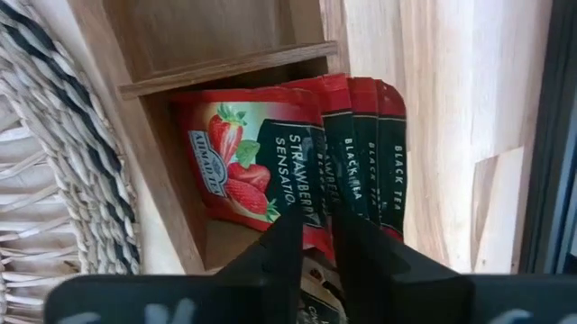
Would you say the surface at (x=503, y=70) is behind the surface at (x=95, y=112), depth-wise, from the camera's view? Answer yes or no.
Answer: yes
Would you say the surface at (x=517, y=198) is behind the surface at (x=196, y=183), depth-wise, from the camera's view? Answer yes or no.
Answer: yes
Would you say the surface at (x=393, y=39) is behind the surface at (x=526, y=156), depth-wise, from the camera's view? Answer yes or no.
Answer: no
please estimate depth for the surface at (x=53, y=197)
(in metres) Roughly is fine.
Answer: 0.14
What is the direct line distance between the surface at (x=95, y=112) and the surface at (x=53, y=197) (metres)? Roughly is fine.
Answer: 0.05
